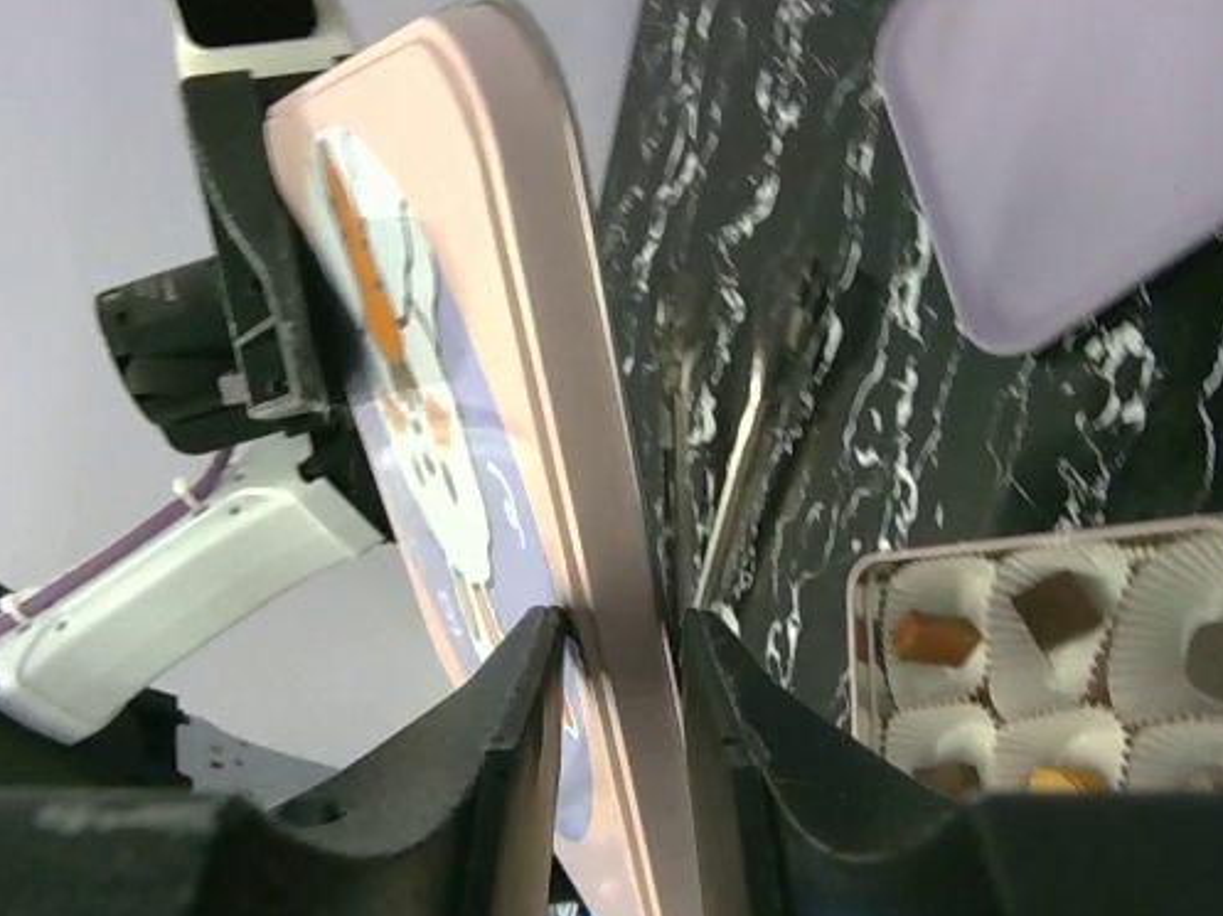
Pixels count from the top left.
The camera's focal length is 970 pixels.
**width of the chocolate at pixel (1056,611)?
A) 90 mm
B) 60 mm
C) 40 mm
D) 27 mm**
D

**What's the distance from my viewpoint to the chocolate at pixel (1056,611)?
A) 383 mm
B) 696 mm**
A

